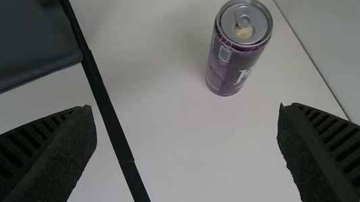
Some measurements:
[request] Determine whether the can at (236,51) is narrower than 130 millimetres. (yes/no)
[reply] yes
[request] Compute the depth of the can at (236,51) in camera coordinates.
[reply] approximately 0.252 metres
